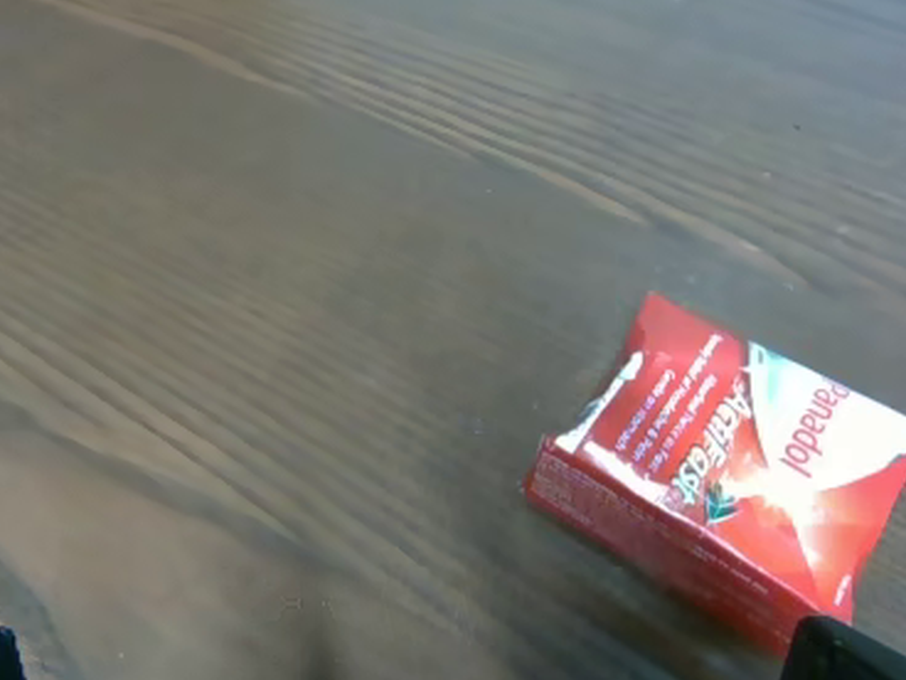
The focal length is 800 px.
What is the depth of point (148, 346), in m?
0.27
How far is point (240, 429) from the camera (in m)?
0.25
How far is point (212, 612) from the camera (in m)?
0.21
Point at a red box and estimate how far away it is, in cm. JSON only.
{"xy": [727, 469], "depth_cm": 20.3}
